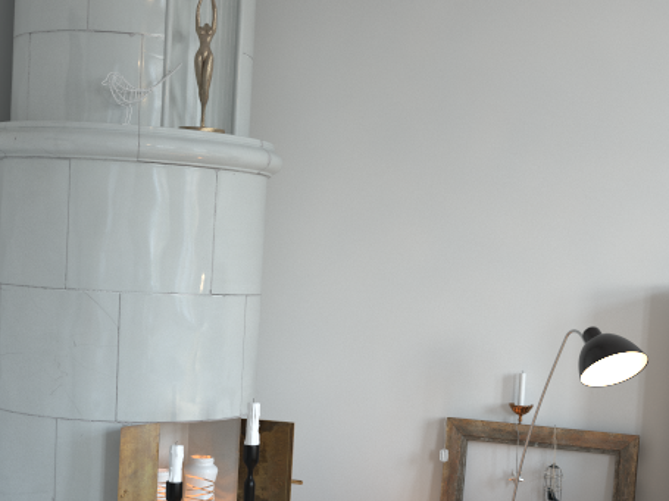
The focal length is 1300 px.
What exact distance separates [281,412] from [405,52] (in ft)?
3.57

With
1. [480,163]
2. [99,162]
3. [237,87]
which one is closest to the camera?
[99,162]

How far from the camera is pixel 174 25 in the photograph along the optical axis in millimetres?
3347

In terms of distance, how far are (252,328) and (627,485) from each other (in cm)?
108

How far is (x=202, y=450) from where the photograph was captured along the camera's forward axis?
347 cm

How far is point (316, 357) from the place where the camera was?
12.3ft

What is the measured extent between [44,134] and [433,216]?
3.61 ft

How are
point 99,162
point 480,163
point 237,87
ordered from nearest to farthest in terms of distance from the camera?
1. point 99,162
2. point 237,87
3. point 480,163

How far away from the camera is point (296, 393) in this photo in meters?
3.78

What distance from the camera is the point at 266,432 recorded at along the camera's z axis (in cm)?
335

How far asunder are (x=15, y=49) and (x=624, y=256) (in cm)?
167

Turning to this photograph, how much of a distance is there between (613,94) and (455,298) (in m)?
0.70

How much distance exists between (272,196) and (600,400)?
1110 millimetres

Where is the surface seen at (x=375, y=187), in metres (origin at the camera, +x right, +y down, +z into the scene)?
(0.12, -0.18, 3.71)

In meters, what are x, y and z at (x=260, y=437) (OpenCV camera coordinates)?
(-0.19, 0.48, 3.36)

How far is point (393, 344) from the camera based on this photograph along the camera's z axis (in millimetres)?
3682

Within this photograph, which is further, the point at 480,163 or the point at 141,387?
the point at 480,163

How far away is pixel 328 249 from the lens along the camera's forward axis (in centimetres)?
376

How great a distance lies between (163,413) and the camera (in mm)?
3182

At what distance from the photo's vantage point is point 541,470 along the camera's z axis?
11.6 feet

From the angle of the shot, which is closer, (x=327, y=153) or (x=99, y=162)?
(x=99, y=162)

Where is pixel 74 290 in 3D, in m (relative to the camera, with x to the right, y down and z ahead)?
(-0.63, 0.10, 3.16)
